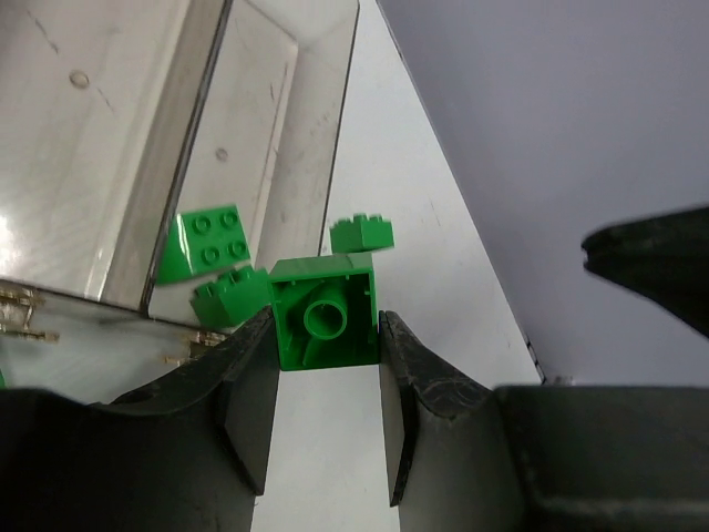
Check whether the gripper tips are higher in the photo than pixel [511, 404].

yes

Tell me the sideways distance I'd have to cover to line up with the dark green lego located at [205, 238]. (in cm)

left: 6.8

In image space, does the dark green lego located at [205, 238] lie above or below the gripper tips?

above

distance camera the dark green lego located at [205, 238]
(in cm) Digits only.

22.4

